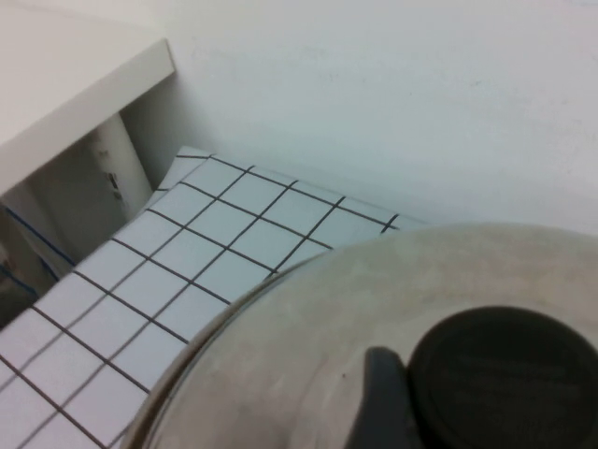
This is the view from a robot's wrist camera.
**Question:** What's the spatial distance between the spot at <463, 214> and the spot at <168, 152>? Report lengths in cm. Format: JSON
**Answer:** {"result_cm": 36.1}

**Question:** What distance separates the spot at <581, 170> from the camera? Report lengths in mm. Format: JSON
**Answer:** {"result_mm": 369}

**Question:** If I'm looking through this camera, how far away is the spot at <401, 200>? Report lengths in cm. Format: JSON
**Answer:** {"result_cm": 47.5}

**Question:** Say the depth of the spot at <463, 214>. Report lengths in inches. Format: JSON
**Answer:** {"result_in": 17.7}

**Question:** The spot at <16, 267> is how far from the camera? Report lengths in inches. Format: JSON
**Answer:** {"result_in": 43.6}

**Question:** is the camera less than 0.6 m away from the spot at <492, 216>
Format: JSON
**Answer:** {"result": true}

